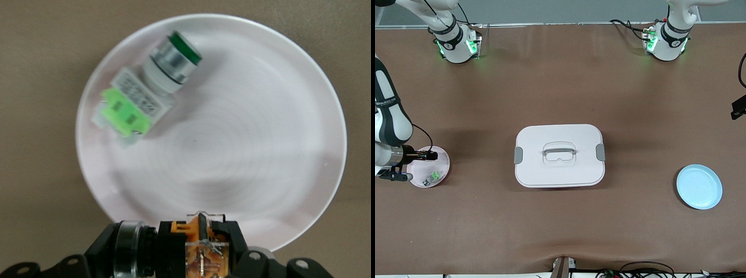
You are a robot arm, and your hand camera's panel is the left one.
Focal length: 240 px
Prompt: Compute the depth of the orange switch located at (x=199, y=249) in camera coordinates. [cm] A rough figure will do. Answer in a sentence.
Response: In camera coordinates, the orange switch located at (x=199, y=249) has a depth of 13cm.

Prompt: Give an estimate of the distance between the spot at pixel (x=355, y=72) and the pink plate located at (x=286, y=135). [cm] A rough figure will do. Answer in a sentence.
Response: The distance of the spot at pixel (x=355, y=72) from the pink plate located at (x=286, y=135) is about 6cm.

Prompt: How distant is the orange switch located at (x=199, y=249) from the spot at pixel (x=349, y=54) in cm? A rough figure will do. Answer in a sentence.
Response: A string stretched from the spot at pixel (x=349, y=54) to the orange switch located at (x=199, y=249) would measure 15cm.

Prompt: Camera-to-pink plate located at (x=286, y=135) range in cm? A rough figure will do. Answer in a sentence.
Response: The camera sees the pink plate located at (x=286, y=135) at a depth of 17cm.

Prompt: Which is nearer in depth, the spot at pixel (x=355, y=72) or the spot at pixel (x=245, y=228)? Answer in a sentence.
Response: Of the two, the spot at pixel (x=355, y=72) and the spot at pixel (x=245, y=228), the one nearest the camera is the spot at pixel (x=355, y=72).

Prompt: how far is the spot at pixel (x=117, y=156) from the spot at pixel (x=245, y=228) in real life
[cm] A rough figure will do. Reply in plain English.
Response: Straight-line distance, the spot at pixel (x=245, y=228) to the spot at pixel (x=117, y=156): 12cm.

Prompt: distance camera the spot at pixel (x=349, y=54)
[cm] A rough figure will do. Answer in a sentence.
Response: The spot at pixel (x=349, y=54) is at a depth of 15cm.

